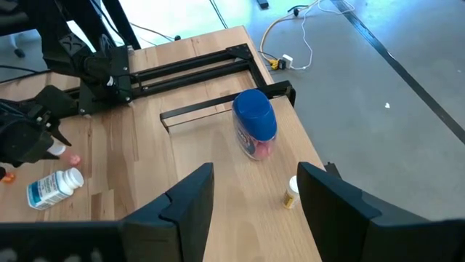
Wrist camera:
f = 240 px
- What is the camera-frame offset (left/right, up/down, forward/back) of the blue-lidded jar at pixel (254, 117) relative to the white-capped bottle at pixel (51, 189)? Give it in millimetres. Use signs: + is right and down and forward.
= [364, -123, -173]
- width of the white-capped bottle less than 100 millimetres? (Y/N)
= Y
